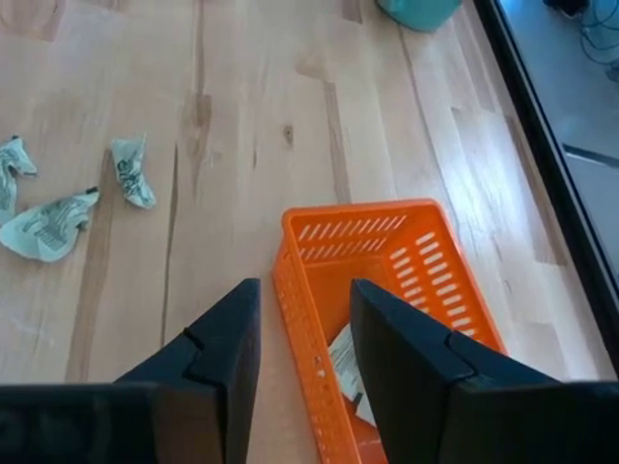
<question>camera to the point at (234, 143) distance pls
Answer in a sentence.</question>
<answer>Seen from the camera, the point at (234, 143) lies at a depth of 29.8 centimeters.</answer>
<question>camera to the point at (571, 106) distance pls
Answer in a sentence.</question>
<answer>Seen from the camera, the point at (571, 106) lies at a depth of 251.1 centimeters.</answer>
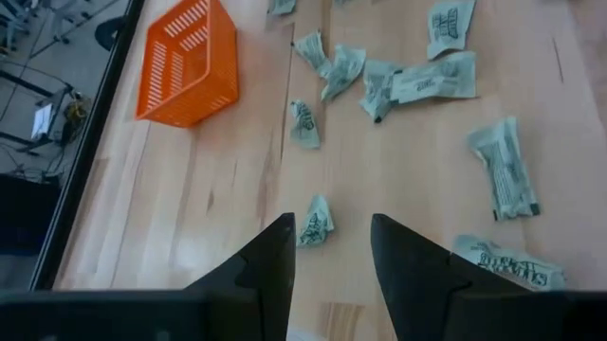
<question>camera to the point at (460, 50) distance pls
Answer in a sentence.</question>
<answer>Seen from the camera, the point at (460, 50) lies at a depth of 22.4 centimeters.</answer>
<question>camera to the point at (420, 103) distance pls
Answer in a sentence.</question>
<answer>Seen from the camera, the point at (420, 103) lies at a depth of 23.0 centimeters.</answer>
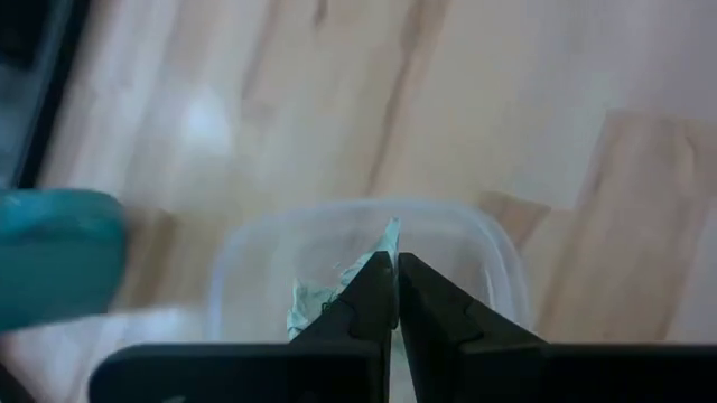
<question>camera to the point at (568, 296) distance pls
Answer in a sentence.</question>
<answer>Seen from the camera, the point at (568, 296) lies at a depth of 15.5 centimeters.</answer>
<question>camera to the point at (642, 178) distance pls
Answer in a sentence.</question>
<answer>Seen from the camera, the point at (642, 178) lies at a depth of 14.9 centimeters.</answer>
